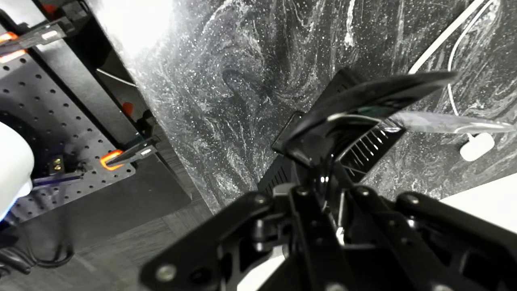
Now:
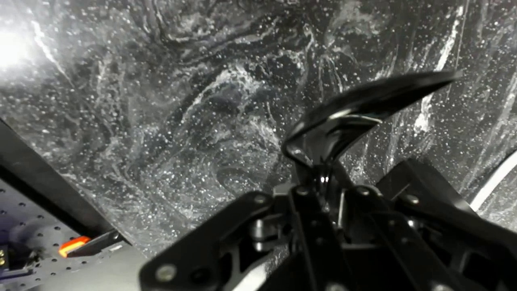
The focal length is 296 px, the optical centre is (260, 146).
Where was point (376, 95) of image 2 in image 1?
moved
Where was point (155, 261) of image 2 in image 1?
on the gripper
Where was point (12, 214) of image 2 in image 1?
[70, 126]
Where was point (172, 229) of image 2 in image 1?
[191, 120]
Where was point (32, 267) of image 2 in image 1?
[79, 173]
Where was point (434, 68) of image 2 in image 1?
[351, 1]
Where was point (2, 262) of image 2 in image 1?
[59, 167]
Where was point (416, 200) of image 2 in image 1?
on the gripper
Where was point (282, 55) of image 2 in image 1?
out of view
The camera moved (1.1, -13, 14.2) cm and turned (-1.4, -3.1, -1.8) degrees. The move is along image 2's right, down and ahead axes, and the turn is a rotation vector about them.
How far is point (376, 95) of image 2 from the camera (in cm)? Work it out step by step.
In image 1: it moved, so can't triangulate
Depth by eye ~ 12.0 cm
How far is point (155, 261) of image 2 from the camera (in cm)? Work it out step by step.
In image 1: it moves with the camera, so can't triangulate
Depth by eye ~ 8.7 cm
